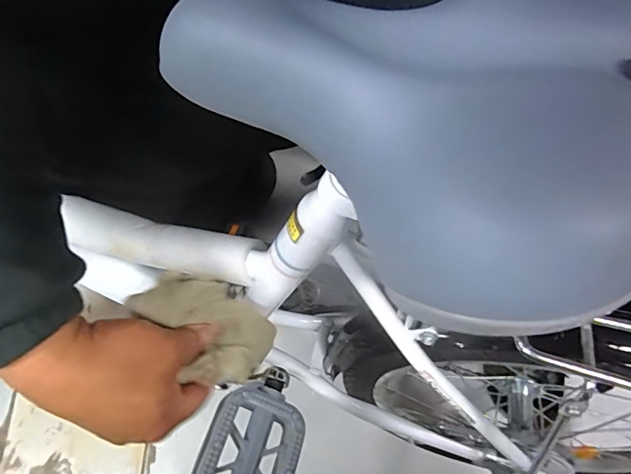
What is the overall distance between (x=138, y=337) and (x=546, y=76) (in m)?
0.27

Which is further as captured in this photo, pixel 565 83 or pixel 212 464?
pixel 212 464

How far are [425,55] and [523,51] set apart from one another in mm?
40

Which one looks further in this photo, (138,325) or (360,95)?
(138,325)

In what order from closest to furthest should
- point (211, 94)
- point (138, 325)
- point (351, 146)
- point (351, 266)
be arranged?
point (351, 146) < point (211, 94) < point (138, 325) < point (351, 266)

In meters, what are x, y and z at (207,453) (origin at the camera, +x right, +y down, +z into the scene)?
(-0.073, 0.146, 0.319)

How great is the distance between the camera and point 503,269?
167mm

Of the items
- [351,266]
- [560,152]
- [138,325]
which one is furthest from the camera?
[351,266]

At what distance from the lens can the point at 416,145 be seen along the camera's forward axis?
0.636 ft

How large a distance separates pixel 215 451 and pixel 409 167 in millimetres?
238

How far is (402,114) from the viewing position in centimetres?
19.8

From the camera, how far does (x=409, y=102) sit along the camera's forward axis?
0.20 m

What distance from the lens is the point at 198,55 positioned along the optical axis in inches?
8.99

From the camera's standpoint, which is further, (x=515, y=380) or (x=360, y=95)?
(x=515, y=380)

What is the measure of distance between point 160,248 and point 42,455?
0.47 metres

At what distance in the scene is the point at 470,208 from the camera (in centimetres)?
17.9

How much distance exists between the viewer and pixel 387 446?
64.8 cm

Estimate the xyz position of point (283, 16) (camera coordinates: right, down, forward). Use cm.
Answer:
(-1.5, -10.2, 21.9)

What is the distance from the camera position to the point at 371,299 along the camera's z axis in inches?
14.20

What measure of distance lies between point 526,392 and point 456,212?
40.7 cm

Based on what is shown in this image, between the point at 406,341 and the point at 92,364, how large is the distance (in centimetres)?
22.1

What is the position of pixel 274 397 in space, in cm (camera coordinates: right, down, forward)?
(-3.1, 12.1, 35.9)

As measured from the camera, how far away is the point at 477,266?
0.17 m
